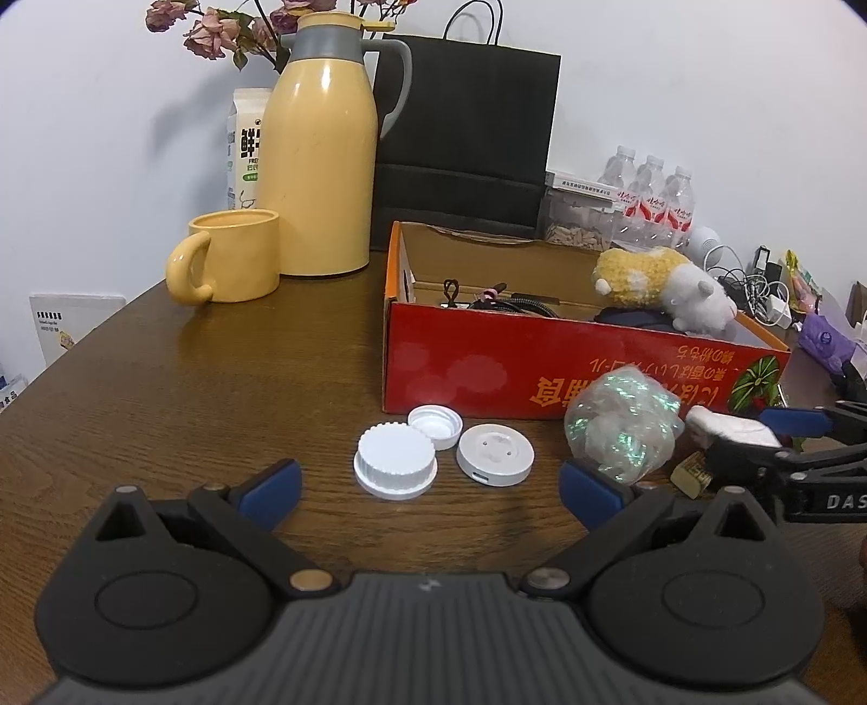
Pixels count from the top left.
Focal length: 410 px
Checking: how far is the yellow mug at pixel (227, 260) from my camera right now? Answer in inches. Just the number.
13.0

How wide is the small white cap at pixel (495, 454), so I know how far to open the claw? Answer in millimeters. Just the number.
39

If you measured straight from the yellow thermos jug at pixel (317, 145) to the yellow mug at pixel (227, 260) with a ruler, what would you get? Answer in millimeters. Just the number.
151

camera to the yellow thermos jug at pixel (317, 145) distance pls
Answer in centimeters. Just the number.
36.3

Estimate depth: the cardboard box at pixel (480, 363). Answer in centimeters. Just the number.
21.8

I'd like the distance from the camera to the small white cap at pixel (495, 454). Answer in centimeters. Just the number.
20.2

